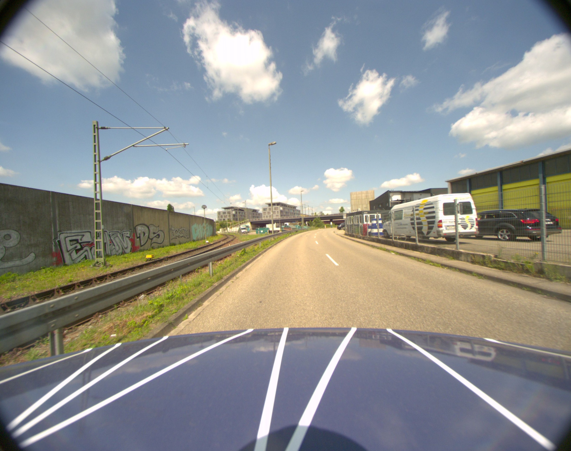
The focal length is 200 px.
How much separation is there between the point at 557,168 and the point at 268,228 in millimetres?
40524

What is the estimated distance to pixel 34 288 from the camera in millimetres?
7458

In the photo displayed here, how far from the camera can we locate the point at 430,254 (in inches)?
349

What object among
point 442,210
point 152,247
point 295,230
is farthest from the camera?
point 295,230

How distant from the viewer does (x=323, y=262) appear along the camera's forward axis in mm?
9054

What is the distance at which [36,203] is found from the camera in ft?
31.9

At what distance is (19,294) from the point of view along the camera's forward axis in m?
6.67

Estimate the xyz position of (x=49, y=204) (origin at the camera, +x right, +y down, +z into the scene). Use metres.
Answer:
(-12.13, -1.17, 10.24)

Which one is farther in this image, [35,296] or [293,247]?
[293,247]

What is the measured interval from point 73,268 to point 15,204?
374cm

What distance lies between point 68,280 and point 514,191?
34046mm

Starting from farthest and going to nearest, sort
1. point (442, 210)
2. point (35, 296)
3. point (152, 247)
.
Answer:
point (152, 247)
point (442, 210)
point (35, 296)

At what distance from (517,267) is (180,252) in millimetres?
19453

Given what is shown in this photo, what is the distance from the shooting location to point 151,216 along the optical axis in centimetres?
1914

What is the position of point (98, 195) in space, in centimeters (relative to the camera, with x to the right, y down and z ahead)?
(-971, -166, 1033)

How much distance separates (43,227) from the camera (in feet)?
32.7

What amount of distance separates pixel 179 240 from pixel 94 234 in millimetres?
12078

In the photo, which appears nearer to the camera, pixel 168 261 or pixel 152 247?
pixel 168 261

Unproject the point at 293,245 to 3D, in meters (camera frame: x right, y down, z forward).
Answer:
(0.54, 1.48, 16.76)

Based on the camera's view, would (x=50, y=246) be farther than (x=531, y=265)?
Yes

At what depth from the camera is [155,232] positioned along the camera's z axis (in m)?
19.8

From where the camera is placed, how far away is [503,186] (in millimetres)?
20543

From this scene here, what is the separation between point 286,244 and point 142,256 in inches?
425
